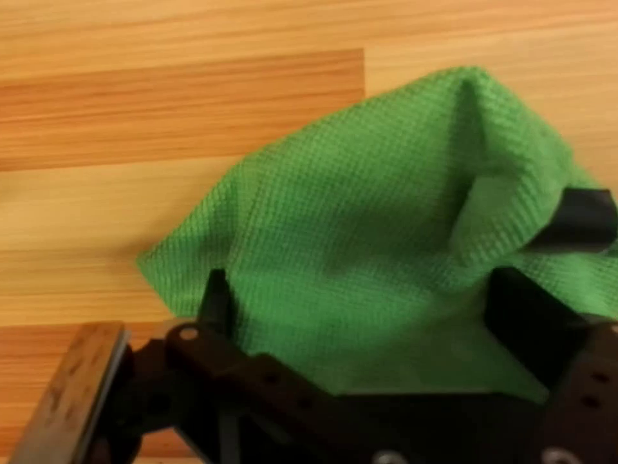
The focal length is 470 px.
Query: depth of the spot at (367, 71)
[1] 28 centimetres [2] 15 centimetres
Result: [2]
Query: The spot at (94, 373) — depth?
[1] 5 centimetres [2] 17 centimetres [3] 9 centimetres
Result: [3]
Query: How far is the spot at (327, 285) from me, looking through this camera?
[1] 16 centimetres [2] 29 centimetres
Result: [1]
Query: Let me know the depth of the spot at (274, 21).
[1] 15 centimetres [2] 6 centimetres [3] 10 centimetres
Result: [1]
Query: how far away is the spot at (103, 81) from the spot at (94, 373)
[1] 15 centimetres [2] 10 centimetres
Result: [2]
